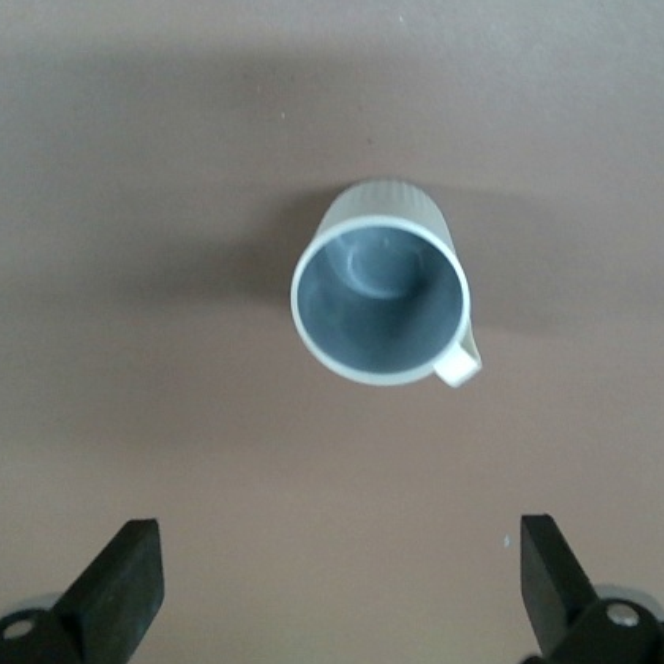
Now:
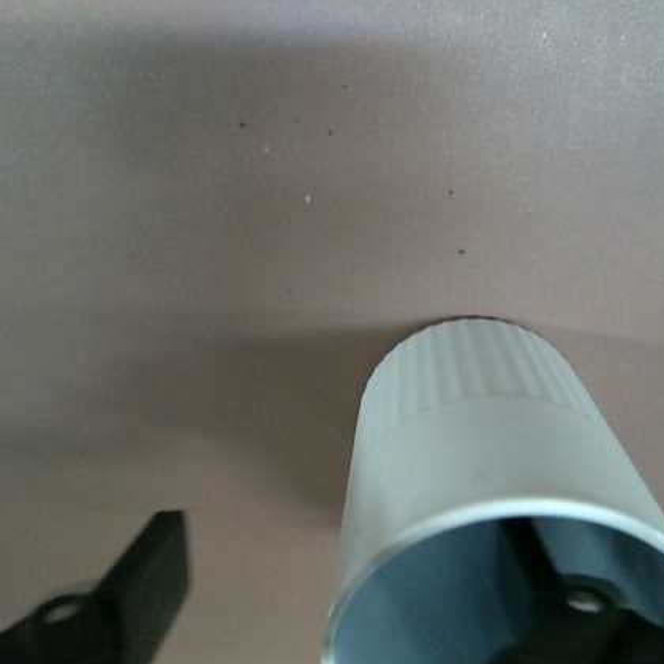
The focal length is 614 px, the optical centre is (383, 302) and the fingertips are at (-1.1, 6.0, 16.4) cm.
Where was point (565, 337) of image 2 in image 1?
[434, 189]
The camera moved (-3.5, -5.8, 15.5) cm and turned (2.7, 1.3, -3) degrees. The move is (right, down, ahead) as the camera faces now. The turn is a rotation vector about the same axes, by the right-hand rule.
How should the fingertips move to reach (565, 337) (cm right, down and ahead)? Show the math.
Same point in image 1: (434, 189)
Lens distortion: small
With the camera's turn undone = (434, 189) rotated by (-2.7, -1.3, 3) degrees = (425, 221)
Shift in x = 425 - 565 = -140 px
Pixels from centre = 425 - 383 = 42 px
Depth = (focal length * move right - pixels from centre * move ahead) / shift = (614 * (-3.5) - 42 * 15.5) / (-140) = (-2149 - 651) / (-140) = -2800 / (-140) = 20.0 cm
Right of the camera = (x - centre x) * depth / focal length = (565 - 383) * 20.0 / 614 = 5.9 cm
Down from the camera = (y - centre y) * depth / focal length = (337 - 302) * 20.0 / 614 = 1.1 cm
Offset = (right, down, depth) - fingertips = (5.9, 1.1, 20.0) - (-1.1, 6.0, 16.4) = (7.0, -4.9, 3.6) cm
Is that point where the fingertips would close? no
